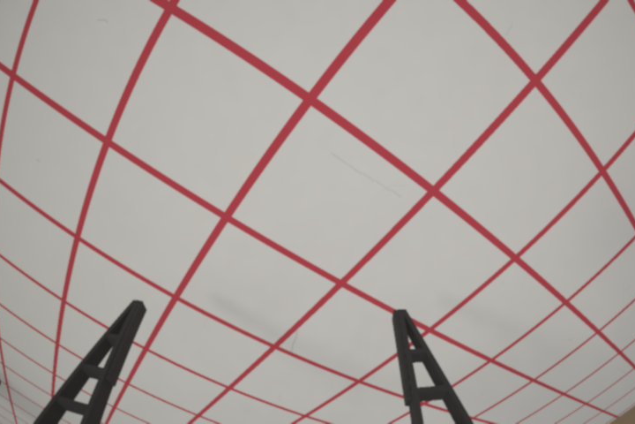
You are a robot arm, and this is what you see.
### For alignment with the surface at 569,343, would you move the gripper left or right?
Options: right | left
right

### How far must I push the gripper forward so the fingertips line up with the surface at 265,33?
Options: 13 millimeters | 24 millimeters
24 millimeters

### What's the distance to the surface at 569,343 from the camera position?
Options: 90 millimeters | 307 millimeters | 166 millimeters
166 millimeters

